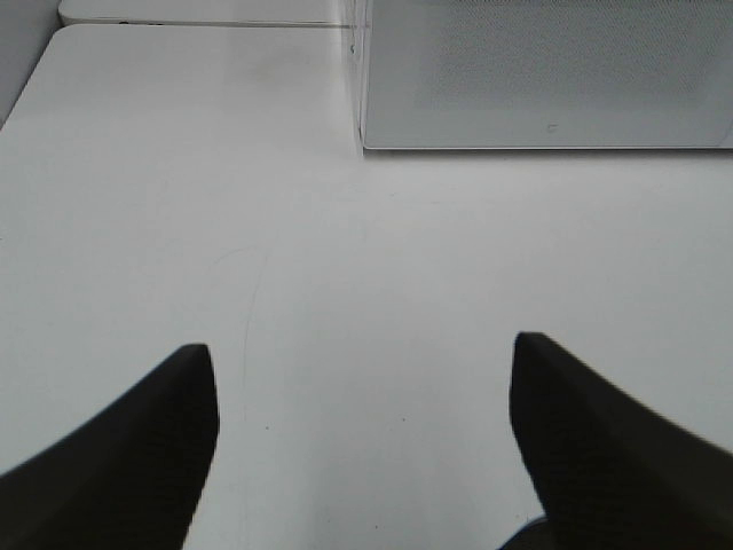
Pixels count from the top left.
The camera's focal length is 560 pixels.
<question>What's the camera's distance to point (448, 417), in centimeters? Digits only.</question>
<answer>39.0</answer>
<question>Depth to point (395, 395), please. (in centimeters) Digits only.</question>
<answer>39.9</answer>
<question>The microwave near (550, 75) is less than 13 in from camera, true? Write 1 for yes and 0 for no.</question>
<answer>0</answer>
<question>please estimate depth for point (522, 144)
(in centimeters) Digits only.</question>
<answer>56.3</answer>
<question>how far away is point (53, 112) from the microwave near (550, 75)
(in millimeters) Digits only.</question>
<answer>506</answer>
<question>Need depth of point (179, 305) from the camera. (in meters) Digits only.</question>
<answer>0.445</answer>
